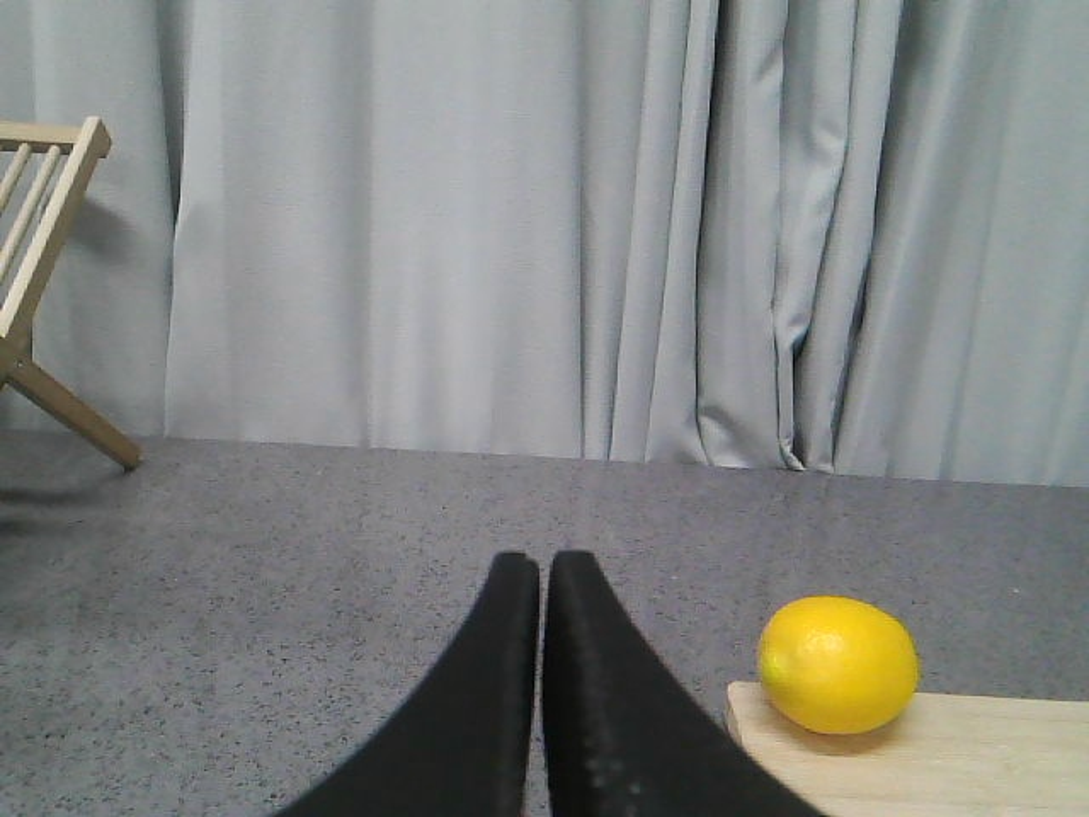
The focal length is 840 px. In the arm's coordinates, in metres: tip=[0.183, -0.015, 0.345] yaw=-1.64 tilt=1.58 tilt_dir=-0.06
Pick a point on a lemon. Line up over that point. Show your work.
Lemon: at (838, 656)
Going straight down, the gripper lands: below the image
Gap right in the image ≈ 0.152 m
Gap up in the image ≈ 0.230 m
Image right, in the arm's axes = (cos(yaw), sin(yaw)) = (cos(-1.64), sin(-1.64)) = (-0.069, -0.998)
Image up, in the arm's axes = (-sin(yaw), cos(yaw)) = (0.998, -0.069)
Move = gap right × image right + gap up × image up = 0.152 × (-0.069, -0.998) + 0.230 × (0.998, -0.069) = (0.219, -0.168) m
New position = tip + move = (0.183, -0.015) + (0.219, -0.168) = (0.402, -0.183) m
Distance to move = √(0.219² + (-0.168)²) = 0.276 m
Already lined up (within 0.02 m)? 0.276 ≥ 0.02, so no
